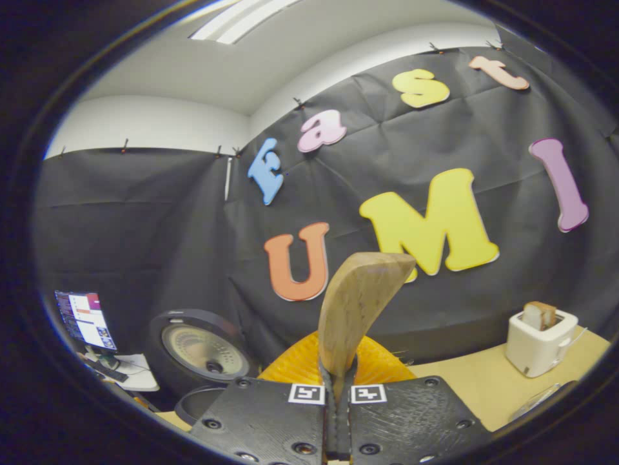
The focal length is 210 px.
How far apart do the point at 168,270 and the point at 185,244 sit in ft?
0.597

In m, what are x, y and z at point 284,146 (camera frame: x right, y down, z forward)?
(-0.134, -0.498, 0.996)

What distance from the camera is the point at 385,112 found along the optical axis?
2.154 feet

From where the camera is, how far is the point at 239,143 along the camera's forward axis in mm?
1925

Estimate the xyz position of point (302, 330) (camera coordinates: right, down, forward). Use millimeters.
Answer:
(-35, 433, 749)

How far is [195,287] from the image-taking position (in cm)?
92.3

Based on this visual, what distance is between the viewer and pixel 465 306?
1.403ft

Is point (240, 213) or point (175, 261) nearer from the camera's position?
point (175, 261)

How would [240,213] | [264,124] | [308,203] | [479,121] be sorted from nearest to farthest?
1. [479,121]
2. [308,203]
3. [240,213]
4. [264,124]

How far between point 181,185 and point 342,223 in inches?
38.86

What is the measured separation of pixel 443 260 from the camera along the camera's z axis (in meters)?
0.488

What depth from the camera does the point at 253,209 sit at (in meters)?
1.062

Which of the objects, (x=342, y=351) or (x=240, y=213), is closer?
(x=342, y=351)

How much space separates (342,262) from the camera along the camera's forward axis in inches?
27.44

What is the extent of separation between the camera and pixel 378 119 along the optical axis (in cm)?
67.4

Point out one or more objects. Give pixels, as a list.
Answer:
- cooker lid (200, 349)
- white toaster (540, 342)

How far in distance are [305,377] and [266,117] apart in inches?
98.29

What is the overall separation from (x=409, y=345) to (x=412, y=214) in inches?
18.14
